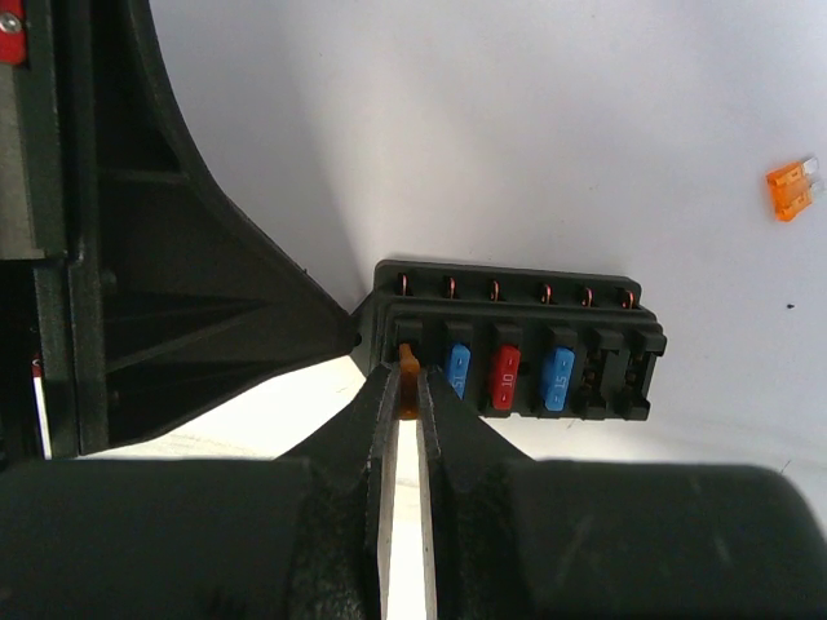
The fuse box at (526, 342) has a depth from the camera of 6.3 inches.
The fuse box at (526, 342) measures 1.9 inches across.
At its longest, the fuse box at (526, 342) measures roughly 3.9 inches.
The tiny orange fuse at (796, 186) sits 7.2 inches from the camera.
